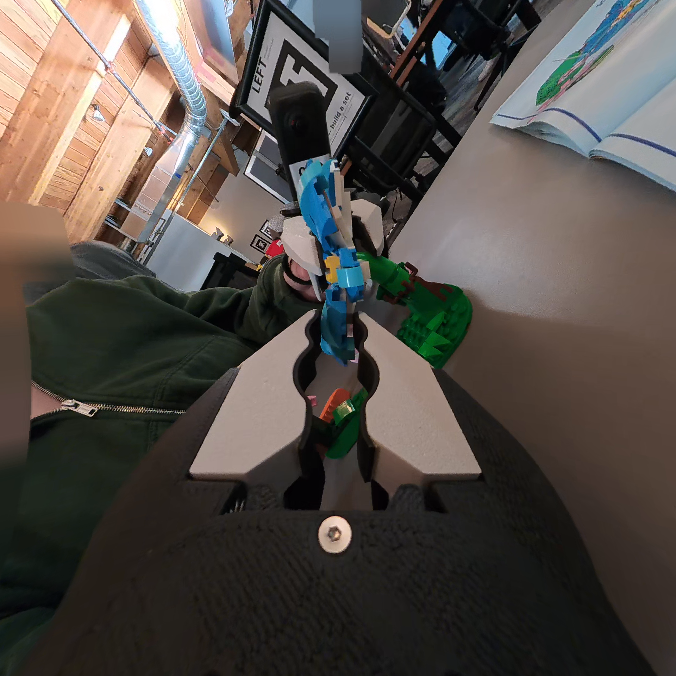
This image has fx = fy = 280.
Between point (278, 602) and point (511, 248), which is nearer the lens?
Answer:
point (278, 602)
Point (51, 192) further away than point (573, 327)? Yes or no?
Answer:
yes
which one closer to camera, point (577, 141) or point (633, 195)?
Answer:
point (633, 195)
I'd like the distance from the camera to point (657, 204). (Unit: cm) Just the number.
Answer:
11.2
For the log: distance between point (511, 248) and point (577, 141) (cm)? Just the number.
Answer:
6.0
